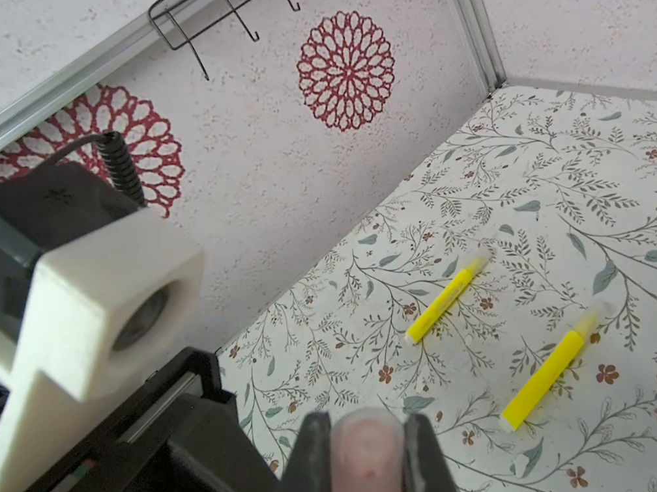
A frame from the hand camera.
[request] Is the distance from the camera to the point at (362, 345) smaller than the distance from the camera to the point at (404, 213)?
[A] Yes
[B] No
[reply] [A] Yes
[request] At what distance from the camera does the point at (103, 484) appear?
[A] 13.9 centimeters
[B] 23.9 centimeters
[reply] [A] 13.9 centimeters
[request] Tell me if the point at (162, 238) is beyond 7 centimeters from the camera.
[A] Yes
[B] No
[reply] [A] Yes
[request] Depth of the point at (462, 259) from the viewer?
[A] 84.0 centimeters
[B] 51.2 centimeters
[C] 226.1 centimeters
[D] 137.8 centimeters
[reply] [B] 51.2 centimeters
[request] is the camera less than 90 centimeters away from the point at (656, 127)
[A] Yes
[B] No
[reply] [A] Yes
